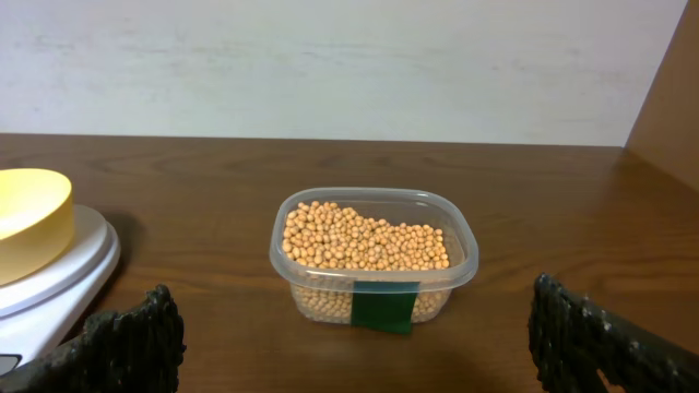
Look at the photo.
[request] I'm aiming for the green label: left or right from here?
A. right
B. left
[reply] A
[request] What is the projected distance from the fingertips to the green label along the approach direction?
A. 2.6 inches
B. 5.4 inches
[reply] B
